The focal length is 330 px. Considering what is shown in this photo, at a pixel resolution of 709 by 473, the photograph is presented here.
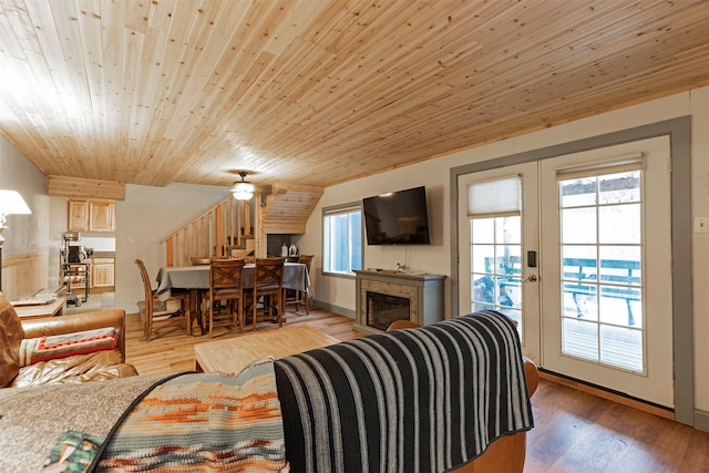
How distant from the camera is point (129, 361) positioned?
3225 mm

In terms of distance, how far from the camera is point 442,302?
3775mm

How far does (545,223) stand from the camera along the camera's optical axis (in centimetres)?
288

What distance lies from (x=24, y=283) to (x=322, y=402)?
456 cm

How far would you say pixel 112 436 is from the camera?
0.53m

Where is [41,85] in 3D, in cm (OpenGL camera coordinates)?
(-199, 96, -209)

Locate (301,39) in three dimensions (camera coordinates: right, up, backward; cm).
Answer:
(-26, 99, -165)

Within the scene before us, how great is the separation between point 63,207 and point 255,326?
17.3ft

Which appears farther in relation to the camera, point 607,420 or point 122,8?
point 607,420

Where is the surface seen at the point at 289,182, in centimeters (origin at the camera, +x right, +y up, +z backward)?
(-107, 90, -544)

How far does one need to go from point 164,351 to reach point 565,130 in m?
4.47

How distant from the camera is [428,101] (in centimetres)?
240

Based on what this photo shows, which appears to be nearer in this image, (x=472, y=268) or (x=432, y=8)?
(x=432, y=8)

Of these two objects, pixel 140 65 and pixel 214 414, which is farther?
pixel 140 65

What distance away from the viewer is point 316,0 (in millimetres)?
1392

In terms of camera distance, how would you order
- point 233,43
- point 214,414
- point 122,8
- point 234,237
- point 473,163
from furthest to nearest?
1. point 234,237
2. point 473,163
3. point 233,43
4. point 122,8
5. point 214,414

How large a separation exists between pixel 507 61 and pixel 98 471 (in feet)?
7.59

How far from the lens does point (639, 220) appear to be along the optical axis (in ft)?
7.82

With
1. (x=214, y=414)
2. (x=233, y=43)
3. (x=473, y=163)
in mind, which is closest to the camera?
(x=214, y=414)

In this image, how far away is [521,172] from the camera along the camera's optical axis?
3066mm

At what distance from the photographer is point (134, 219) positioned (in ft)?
18.0

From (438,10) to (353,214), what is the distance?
3.97 metres

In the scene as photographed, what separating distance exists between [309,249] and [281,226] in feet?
2.26
